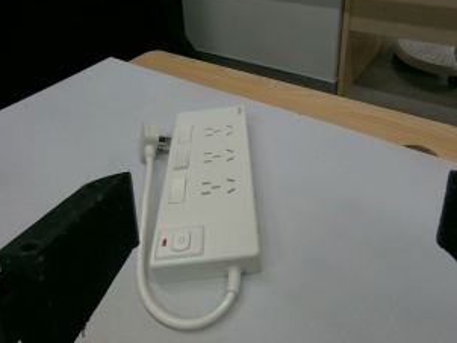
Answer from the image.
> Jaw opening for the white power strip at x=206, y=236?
8.3 centimetres
